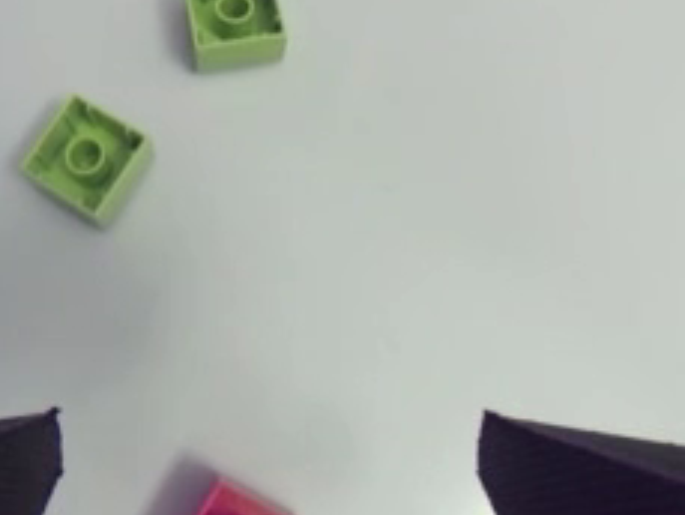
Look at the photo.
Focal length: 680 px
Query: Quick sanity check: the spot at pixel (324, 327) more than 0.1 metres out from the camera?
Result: yep
